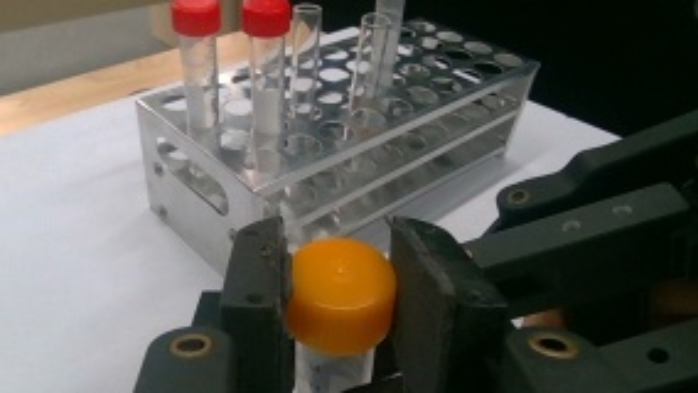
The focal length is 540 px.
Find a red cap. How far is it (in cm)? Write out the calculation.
Location: (192, 6)
Edges: (173, 14), (219, 14)
Apparent size = 219 − 173 = 46 px
Physical size ≈ 2.0 cm
Depth = focal length × physical size / apparent size = 540 × 2.0 / 46 = 23.5 cm
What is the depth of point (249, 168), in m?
0.24
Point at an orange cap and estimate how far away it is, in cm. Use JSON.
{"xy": [342, 298], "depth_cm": 10.1}
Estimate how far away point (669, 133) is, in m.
0.12
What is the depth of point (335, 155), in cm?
25.5
